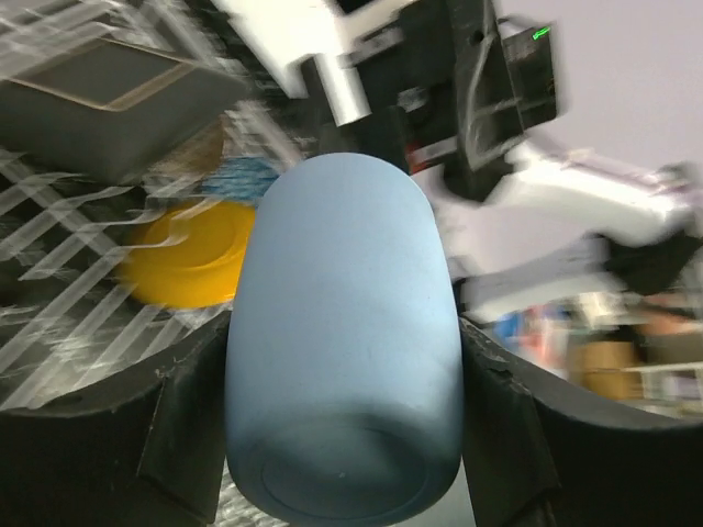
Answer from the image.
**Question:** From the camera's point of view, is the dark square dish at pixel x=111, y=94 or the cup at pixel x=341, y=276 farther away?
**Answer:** The dark square dish lies farther out.

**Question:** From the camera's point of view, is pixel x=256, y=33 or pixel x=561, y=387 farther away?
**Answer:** Pixel x=256, y=33 lies farther out.

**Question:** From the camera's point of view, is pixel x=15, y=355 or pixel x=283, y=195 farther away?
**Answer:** Pixel x=15, y=355 lies farther out.

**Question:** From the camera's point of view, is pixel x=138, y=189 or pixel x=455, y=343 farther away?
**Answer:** Pixel x=138, y=189 lies farther out.

